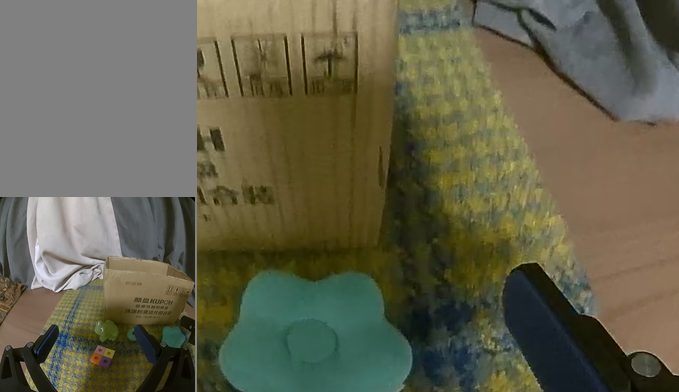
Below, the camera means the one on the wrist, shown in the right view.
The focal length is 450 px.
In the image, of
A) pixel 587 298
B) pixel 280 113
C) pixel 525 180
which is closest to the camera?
pixel 280 113

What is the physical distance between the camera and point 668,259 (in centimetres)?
27.0

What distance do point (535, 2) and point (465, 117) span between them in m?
0.130

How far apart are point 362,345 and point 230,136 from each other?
101 mm

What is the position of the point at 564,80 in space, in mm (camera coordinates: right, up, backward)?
(111, 92, -367)

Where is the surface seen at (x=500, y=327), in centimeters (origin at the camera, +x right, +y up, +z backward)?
(3.3, -6.5, -22.0)

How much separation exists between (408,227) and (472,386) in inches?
3.66

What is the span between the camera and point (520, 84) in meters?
0.353

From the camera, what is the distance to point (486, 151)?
29.2cm

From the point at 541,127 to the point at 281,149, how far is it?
21.8 centimetres

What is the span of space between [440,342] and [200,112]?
0.148 metres

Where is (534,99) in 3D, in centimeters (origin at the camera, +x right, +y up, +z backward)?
(7.8, 7.2, -34.5)

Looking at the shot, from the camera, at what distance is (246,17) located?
4.48 inches

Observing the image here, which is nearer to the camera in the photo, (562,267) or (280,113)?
(280,113)

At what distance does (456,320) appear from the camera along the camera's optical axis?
0.219 m

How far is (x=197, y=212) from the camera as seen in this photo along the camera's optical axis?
0.182 meters

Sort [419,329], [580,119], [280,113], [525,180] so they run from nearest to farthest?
[280,113] < [419,329] < [525,180] < [580,119]

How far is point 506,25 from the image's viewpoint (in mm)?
384

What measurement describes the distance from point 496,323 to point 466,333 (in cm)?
1.7

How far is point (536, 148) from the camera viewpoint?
1.023 feet

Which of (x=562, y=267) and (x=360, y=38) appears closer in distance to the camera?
(x=360, y=38)

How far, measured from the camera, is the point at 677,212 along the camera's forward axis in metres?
0.296

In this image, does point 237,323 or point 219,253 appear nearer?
point 237,323
